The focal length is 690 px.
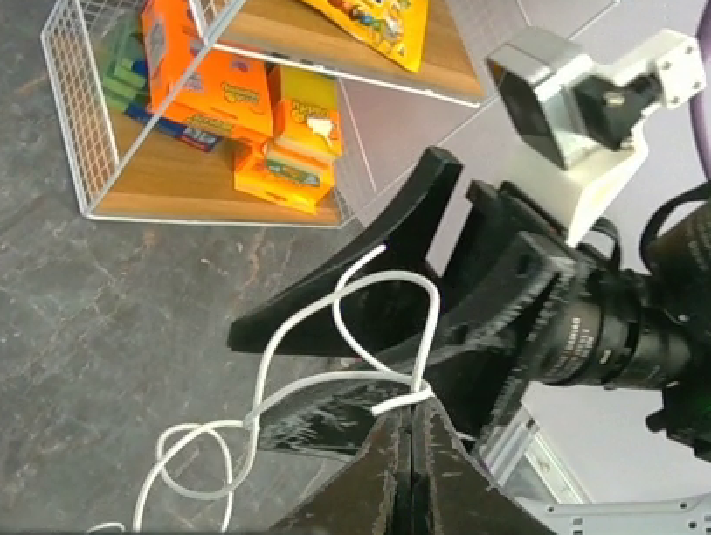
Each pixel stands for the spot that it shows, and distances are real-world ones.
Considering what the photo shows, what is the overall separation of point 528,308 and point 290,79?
0.57 meters

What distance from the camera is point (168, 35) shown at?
63.5cm

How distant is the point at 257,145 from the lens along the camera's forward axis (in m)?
0.73

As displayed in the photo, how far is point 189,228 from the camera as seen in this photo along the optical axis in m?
0.71

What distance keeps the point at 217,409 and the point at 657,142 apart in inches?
19.53

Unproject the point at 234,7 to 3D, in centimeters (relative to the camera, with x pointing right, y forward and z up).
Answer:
(-7.5, 45.7, 16.4)

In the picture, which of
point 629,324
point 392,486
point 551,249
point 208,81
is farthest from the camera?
point 208,81

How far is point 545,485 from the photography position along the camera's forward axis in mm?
870

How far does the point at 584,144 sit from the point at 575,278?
0.173ft

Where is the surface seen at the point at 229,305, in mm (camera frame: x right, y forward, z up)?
(-124, 695, -38)

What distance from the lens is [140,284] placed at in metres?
0.65

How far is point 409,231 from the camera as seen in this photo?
0.964 ft

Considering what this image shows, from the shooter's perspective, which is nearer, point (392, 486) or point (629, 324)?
point (392, 486)

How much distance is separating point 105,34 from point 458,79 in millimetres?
329

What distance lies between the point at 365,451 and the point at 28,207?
22.99 inches

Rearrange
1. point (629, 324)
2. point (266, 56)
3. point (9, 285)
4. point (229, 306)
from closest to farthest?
point (629, 324) < point (266, 56) < point (9, 285) < point (229, 306)

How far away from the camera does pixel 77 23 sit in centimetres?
67.4

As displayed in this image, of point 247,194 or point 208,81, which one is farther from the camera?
point 247,194

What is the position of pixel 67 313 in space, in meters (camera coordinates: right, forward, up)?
(-0.238, 0.591, -0.040)

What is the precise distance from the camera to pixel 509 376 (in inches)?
9.39

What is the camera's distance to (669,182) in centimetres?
66.8

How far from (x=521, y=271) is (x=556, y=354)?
0.194 ft

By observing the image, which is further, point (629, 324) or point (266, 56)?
point (266, 56)
